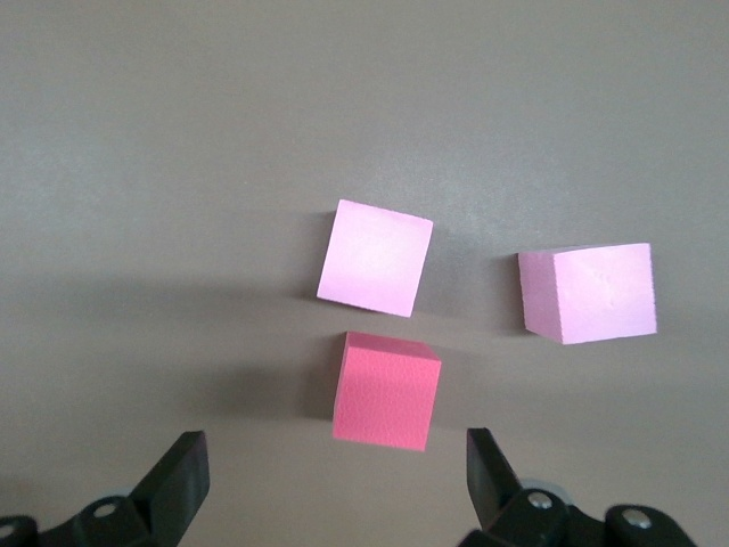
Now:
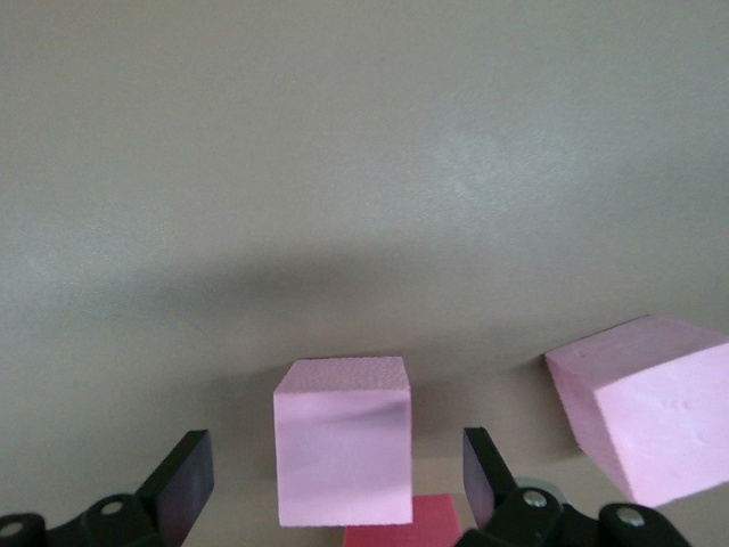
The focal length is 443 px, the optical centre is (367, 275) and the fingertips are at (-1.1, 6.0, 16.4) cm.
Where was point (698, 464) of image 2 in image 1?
[606, 321]
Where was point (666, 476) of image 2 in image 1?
[585, 324]
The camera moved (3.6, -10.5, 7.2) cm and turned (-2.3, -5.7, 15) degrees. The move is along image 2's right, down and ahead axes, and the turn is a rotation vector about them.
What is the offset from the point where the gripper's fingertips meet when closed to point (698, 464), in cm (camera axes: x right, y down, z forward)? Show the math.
In image 1: (606, 321)
Lens distortion: small
Corrected for the turn = (606, 321) rotated by (2.3, 5.7, -15) degrees = (667, 232)
Disparity in y = 232 - 464 = -232 px
Pixels from centre = 232 - 275 = -43 px
Depth = (focal length * move down - pixels from centre * move ahead) / disparity = (443 * (-10.5) - (-43) * 7.2) / (-232) = (-4651.5 - (-309.6)) / (-232) = -4341.9 / (-232) = 18.7 cm
Right of the camera: about 14.2 cm
Down from the camera: about 8.1 cm
Offset = (right, down, depth) - fingertips = (14.2, 8.1, 18.7) - (-1.1, 6.0, 16.4) = (15.3, 2.1, 2.3) cm
Between the fingers? no
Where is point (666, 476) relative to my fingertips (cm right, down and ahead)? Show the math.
In image 1: (585, 324)
Lens distortion: small
Corrected for the turn = (585, 324) rotated by (2.3, 5.7, -15) degrees = (645, 241)
Disparity in y = 241 - 476 = -235 px
Pixels from centre = 241 - 275 = -34 px
Depth = (focal length * move down - pixels from centre * move ahead) / disparity = (443 * (-10.5) - (-34) * 7.2) / (-235) = (-4651.5 - (-244.8)) / (-235) = -4406.7 / (-235) = 18.8 cm
Right of the camera: about 12.9 cm
Down from the camera: about 8.6 cm
Offset = (right, down, depth) - fingertips = (12.9, 8.6, 18.8) - (-1.1, 6.0, 16.4) = (14.0, 2.6, 2.4) cm
Between the fingers? no
